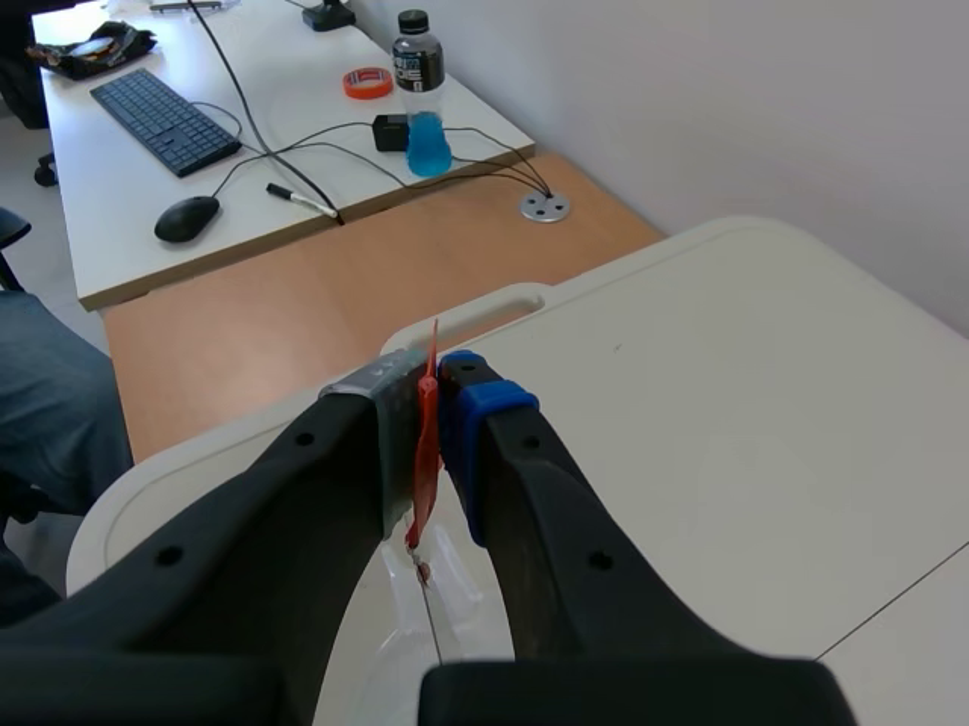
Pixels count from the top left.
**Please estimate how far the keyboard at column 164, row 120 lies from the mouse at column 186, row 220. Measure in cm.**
Straight line: 34.5 centimeters.

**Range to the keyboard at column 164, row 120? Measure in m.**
I'd estimate 1.042 meters.

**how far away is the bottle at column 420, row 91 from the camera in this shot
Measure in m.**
0.832 meters.

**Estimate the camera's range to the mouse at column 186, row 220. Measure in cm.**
Close to 83.3 centimeters.

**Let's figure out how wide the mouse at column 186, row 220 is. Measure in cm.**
Best guess: 5.7 centimeters.

